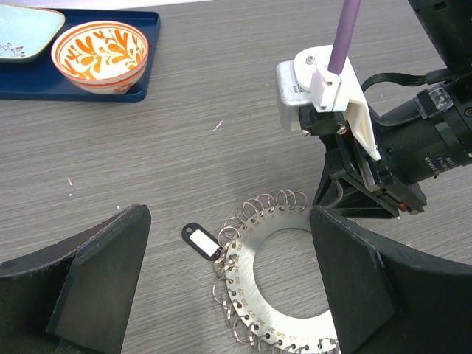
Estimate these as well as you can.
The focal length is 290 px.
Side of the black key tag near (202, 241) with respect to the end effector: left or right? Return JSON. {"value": "left"}
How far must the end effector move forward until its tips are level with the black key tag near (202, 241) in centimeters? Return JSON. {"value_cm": 5.4}
